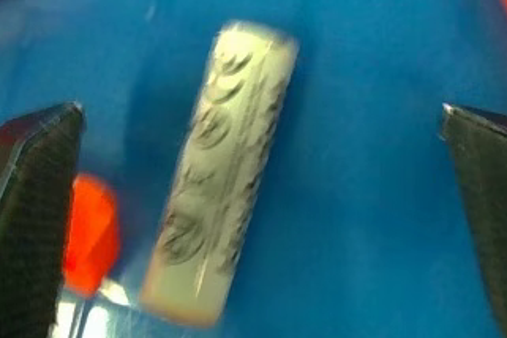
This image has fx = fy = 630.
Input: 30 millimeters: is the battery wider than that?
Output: no
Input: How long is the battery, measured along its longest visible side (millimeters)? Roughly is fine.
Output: ~53 millimeters
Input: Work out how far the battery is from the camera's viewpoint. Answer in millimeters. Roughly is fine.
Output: ~107 millimeters
